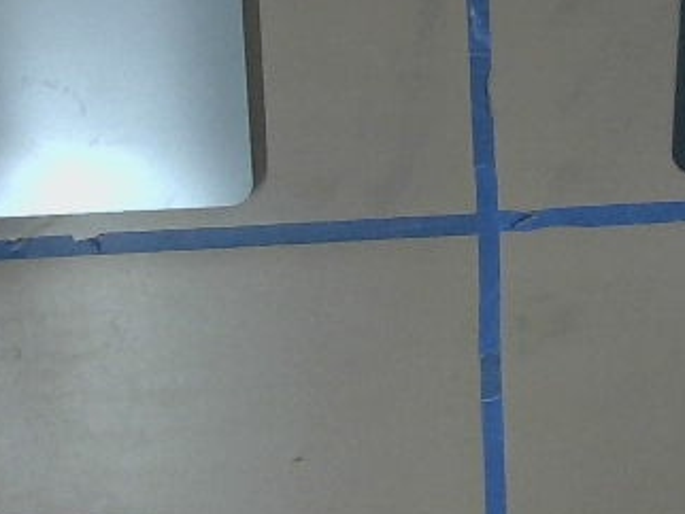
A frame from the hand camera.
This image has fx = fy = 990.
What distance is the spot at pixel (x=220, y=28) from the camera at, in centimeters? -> roughly 43.0 cm
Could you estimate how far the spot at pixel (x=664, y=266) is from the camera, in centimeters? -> roughly 45.8 cm
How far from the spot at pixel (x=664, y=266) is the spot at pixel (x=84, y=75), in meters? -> roughly 0.278 m
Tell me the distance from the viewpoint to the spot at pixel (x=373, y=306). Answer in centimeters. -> roughly 46.5 cm
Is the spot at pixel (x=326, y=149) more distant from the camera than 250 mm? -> yes
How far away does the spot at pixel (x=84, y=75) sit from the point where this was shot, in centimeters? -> roughly 43.6 cm
